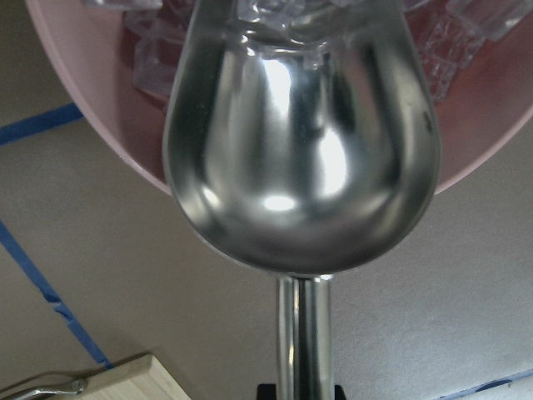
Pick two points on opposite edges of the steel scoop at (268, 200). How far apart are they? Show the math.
Actual size ≈ 9.0 cm
Edges: (176, 200), (429, 200)
Size in pixels = 429 - 176 = 253 px
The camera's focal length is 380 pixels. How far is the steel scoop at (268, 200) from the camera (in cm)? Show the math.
Distance = focal length × actual size / size in pixels = 380 × 9.0 / 253 = 13.5 cm
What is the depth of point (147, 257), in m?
0.288
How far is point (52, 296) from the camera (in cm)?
29.5
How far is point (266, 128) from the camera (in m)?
0.140
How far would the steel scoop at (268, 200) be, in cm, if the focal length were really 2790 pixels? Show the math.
Distance = focal length × actual size / size in pixels = 2790 × 9.0 / 253 = 99.2 cm
